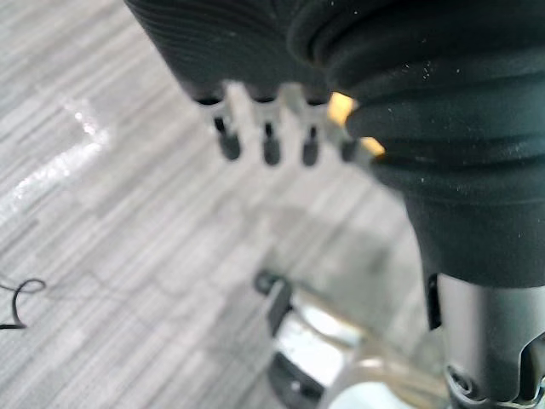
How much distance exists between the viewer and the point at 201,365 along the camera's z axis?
522 millimetres

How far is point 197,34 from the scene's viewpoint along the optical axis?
0.07m

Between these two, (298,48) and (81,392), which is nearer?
(298,48)

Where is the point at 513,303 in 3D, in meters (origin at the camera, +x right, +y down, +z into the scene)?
(0.068, 0.026, 0.074)

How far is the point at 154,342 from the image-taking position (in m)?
0.53

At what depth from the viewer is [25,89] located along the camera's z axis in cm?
65.5

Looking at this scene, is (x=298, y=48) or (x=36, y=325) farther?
(x=36, y=325)

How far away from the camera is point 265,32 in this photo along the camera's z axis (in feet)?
0.24

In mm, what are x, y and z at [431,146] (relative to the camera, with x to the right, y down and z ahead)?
(37, -16, 62)

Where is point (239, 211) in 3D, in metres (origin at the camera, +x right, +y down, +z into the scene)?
(-0.094, -0.002, 0.605)

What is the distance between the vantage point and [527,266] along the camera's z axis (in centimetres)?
6.8

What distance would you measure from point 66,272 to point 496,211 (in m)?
0.70

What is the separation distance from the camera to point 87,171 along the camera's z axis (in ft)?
1.97

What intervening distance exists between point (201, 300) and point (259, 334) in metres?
0.14

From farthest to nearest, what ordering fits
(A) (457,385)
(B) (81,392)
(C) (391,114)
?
(B) (81,392), (A) (457,385), (C) (391,114)

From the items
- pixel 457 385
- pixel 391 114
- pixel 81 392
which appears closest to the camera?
pixel 391 114

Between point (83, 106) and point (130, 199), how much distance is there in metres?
0.29

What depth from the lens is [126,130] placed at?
2.106 feet

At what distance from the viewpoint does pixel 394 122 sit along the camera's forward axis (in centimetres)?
6.3

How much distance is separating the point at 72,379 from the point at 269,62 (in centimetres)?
68.6

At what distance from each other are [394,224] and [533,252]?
59.6cm

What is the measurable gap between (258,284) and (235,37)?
0.53 meters
